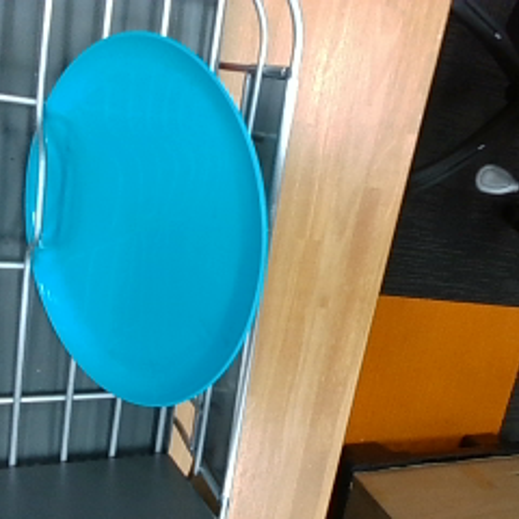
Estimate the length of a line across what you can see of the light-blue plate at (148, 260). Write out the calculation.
Physical size ≈ 17.1 cm
Edge pixels: (137, 402), (167, 40)
Size in pixels = √((167 − 137)² + (402 − 40)²) = 363 px
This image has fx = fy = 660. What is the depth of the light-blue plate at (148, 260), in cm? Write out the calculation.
Distance = focal length × physical size / size in pixels = 660 × 17.1 / 363 = 31.1 cm
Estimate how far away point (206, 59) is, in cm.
40.1
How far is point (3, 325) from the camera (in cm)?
38.9
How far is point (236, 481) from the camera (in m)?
0.534
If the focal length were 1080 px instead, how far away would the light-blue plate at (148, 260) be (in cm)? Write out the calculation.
Distance = focal length × physical size / size in pixels = 1080 × 17.1 / 363 = 50.9 cm
